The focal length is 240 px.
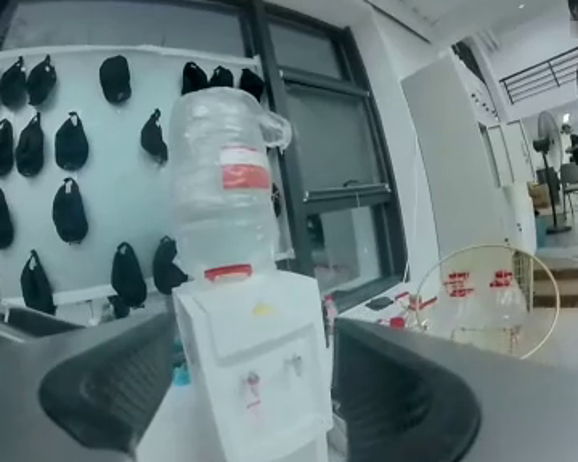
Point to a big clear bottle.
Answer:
(225, 182)

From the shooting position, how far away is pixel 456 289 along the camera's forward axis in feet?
3.803

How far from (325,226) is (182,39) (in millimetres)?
1479

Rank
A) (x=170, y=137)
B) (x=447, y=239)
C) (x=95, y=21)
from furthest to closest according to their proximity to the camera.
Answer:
(x=447, y=239), (x=95, y=21), (x=170, y=137)

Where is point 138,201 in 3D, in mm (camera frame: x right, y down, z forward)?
(-670, -124, 959)

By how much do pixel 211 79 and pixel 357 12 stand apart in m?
1.469

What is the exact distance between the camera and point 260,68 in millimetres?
1274

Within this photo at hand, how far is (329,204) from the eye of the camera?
1441mm

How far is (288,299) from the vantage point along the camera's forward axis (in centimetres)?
52.9

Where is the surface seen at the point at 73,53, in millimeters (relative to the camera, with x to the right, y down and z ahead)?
(-1060, -877, 739)

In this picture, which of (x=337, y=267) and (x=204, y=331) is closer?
(x=204, y=331)

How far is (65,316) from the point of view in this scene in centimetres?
77.8

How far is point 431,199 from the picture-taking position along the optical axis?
61.23 inches

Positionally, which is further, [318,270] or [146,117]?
[318,270]

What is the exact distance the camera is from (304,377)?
575 millimetres

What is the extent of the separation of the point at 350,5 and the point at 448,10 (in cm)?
137.7

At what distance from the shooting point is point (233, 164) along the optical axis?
0.512m

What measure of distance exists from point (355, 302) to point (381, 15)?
235.0cm
